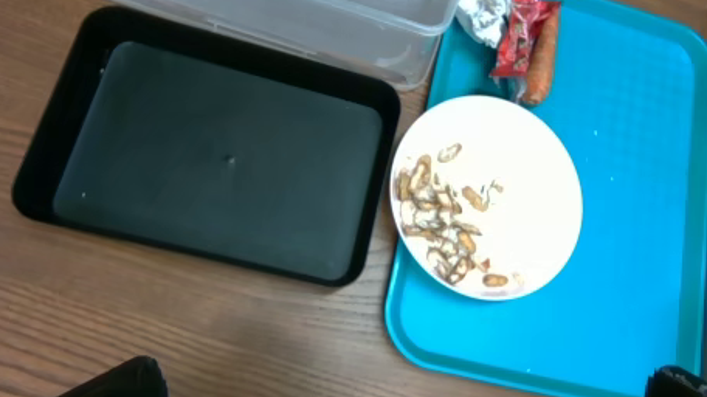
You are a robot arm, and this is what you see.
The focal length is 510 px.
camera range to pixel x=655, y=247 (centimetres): 47
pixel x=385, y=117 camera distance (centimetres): 47
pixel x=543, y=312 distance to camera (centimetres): 45
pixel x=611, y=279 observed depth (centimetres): 46
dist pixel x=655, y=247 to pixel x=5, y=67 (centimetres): 62
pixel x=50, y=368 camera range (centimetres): 41
